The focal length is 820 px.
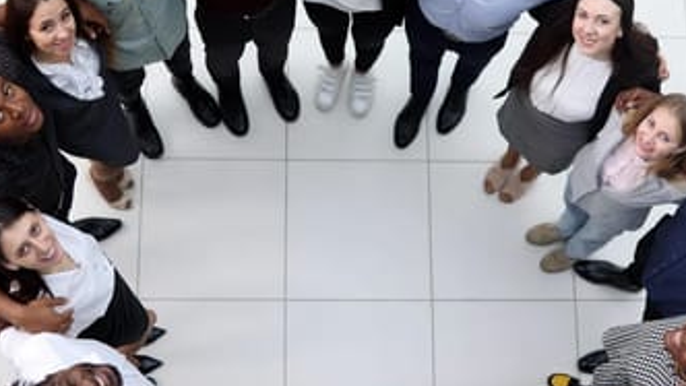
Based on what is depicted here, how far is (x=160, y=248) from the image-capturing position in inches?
133

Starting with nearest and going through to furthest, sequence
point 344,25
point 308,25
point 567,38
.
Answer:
point 567,38 → point 344,25 → point 308,25

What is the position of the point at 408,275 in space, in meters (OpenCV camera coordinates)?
(0.27, 0.34, 3.37)

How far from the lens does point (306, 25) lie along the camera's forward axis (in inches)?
146

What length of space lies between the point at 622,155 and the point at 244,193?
1.61 meters

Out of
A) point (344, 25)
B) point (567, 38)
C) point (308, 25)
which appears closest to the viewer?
point (567, 38)

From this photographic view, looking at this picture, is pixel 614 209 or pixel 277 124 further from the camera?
pixel 277 124

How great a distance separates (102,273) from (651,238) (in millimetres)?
1805

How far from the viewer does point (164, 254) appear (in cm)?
338

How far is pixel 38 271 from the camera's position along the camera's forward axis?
7.42 ft

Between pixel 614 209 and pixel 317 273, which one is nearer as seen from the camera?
pixel 614 209

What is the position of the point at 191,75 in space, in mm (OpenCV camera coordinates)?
(-596, -464, 3281)

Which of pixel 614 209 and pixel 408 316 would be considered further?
pixel 408 316

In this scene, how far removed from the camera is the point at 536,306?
3.35 metres

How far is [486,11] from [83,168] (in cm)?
183

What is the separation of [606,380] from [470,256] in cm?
94

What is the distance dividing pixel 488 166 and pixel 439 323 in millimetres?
719

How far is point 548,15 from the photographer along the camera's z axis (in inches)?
99.1

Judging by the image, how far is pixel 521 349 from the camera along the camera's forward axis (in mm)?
3290

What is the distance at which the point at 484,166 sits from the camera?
3521 millimetres

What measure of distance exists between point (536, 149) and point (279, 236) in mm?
1144

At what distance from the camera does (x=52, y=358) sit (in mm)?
2171

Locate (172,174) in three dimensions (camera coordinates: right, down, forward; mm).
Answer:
(-711, -77, 3484)
